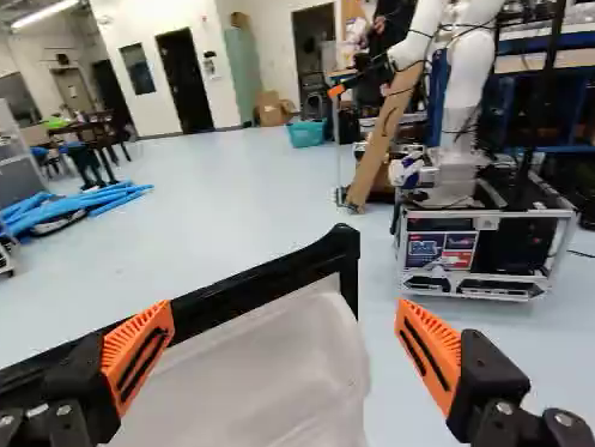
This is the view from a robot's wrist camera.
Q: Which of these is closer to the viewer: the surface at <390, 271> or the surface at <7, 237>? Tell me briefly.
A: The surface at <390, 271> is nearer the lens.
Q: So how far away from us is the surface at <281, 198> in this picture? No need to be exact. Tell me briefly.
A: Around 2.6 metres.
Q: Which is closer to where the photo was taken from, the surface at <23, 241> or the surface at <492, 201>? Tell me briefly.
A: It's the surface at <492, 201>.
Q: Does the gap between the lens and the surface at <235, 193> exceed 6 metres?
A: No
